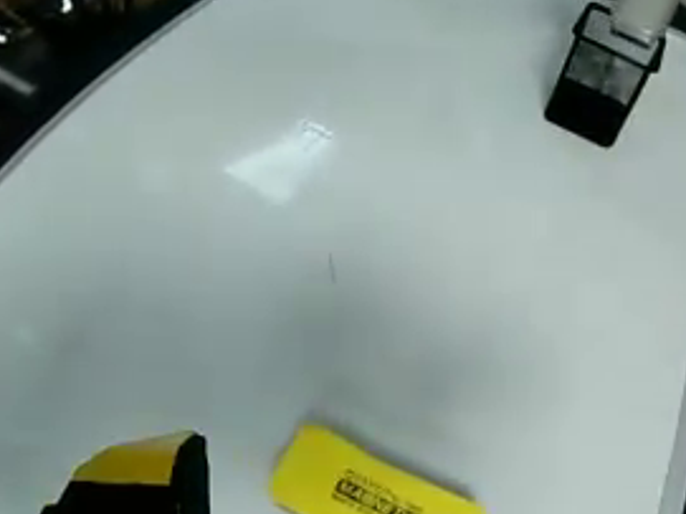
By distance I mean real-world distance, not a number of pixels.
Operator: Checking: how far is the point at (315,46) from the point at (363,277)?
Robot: About 26.2 cm
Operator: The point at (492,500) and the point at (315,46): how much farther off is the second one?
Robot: About 22.2 cm
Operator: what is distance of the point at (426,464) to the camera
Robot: About 29.2 cm
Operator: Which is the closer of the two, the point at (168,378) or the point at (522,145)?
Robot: The point at (168,378)
